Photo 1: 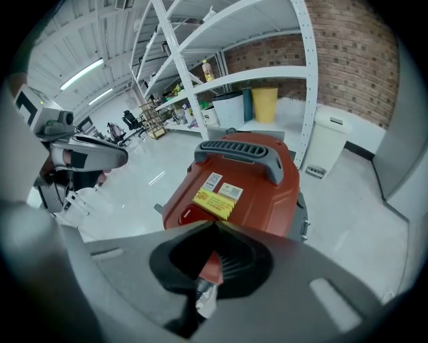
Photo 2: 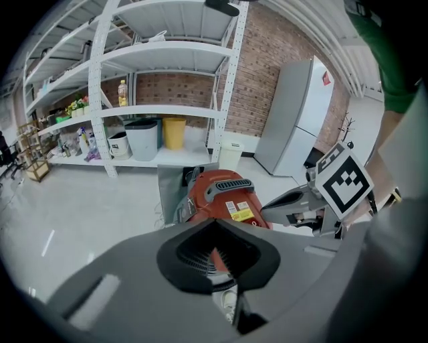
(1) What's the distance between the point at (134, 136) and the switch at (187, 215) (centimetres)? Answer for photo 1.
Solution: 563.0 cm
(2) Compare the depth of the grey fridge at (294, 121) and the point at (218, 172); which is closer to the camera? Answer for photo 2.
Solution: The point at (218, 172)
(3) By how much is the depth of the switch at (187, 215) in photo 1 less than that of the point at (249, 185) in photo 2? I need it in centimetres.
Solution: 12.8 cm
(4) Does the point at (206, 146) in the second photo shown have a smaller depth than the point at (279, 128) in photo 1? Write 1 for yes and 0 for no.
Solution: 0
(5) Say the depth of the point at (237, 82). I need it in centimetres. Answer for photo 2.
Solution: 99.1 cm
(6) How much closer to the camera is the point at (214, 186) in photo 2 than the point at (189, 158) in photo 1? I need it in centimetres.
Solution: 82.1 cm
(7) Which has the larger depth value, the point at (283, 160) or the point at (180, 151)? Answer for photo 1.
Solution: The point at (180, 151)
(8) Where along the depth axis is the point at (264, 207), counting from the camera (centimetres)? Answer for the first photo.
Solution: 11.0 cm
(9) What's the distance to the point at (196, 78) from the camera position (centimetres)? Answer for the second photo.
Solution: 90.9 cm
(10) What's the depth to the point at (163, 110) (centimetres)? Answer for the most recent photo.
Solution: 54.6 cm
